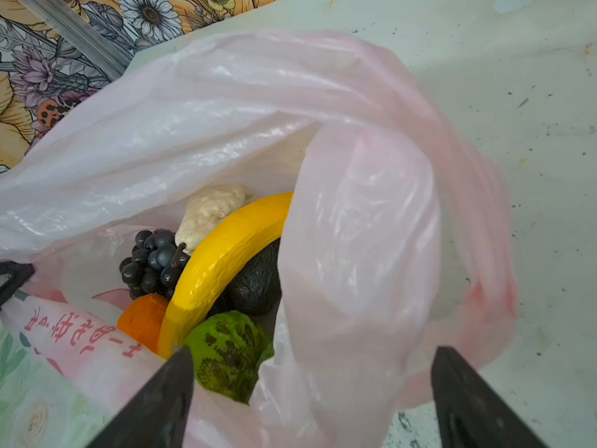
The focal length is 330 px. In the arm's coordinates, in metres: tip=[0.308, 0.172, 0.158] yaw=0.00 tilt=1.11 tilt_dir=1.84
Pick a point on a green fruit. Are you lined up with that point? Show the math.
Green fruit: at (226, 354)
Spot straight below the gripper: (423, 388)
Gap right in the image ≈ -0.125 m
Gap up in the image ≈ 0.022 m
Image right, in the arm's axes = (cos(yaw), sin(yaw)) = (cos(0.00), sin(0.00)) = (1.000, 0.000)
Image up, in the arm's axes = (-sin(yaw), cos(yaw)) = (0.000, 1.000)
Move = gap right × image right + gap up × image up = -0.125 × (1.000, 0.000) + 0.022 × (0.000, 1.000) = (-0.125, 0.022) m
New position = tip + move = (0.308, 0.172) + (-0.125, 0.022) = (0.183, 0.194) m
Distance to move = √((-0.125)² + 0.022²) = 0.127 m
Lined up (within 0.02 m)? 0.127 ≥ 0.02, so no
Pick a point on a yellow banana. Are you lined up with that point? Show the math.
Yellow banana: at (229, 260)
Spot straight below the gripper: (423, 388)
Gap right in the image ≈ -0.110 m
Gap up in the image ≈ 0.076 m
Image right, in the arm's axes = (cos(yaw), sin(yaw)) = (cos(0.00), sin(0.00)) = (1.000, 0.000)
Image up, in the arm's axes = (-sin(yaw), cos(yaw)) = (0.000, 1.000)
Move = gap right × image right + gap up × image up = -0.110 × (1.000, 0.000) + 0.076 × (0.000, 1.000) = (-0.110, 0.076) m
New position = tip + move = (0.308, 0.172) + (-0.110, 0.076) = (0.198, 0.248) m
Distance to move = √((-0.110)² + 0.076²) = 0.134 m
Lined up (within 0.02 m)? 0.134 ≥ 0.02, so no
